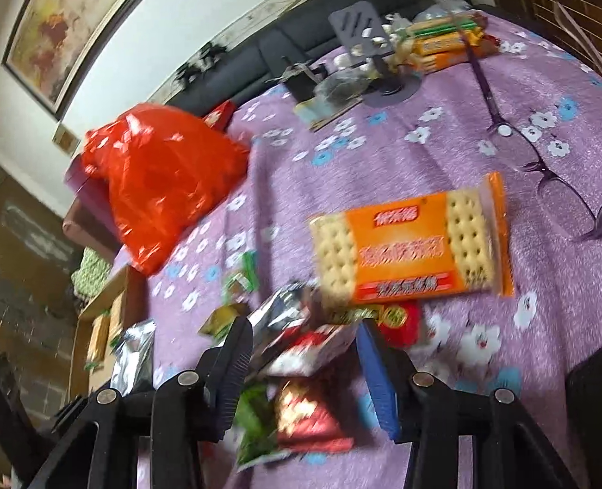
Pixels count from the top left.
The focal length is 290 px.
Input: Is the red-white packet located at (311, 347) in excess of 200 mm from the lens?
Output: no
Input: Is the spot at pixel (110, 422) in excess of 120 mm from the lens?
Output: no
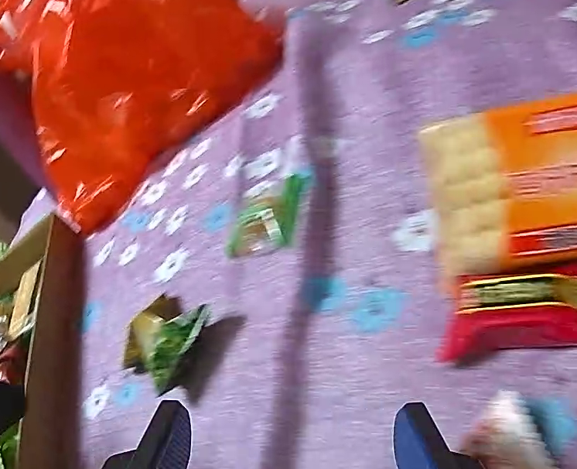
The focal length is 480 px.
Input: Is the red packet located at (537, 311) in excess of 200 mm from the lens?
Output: no
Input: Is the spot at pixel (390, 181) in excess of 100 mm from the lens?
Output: yes
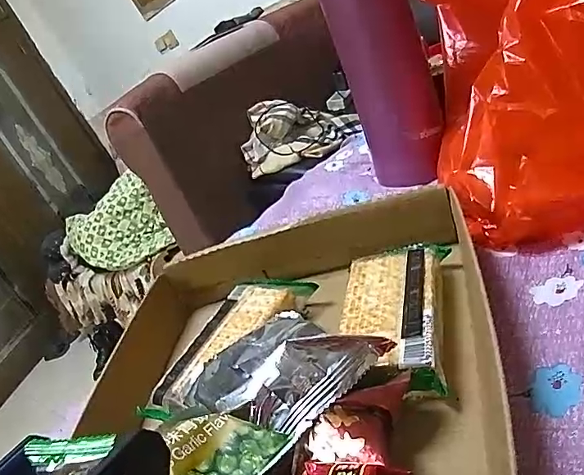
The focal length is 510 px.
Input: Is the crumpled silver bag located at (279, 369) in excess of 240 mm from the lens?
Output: no
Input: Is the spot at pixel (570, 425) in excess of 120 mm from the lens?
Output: yes
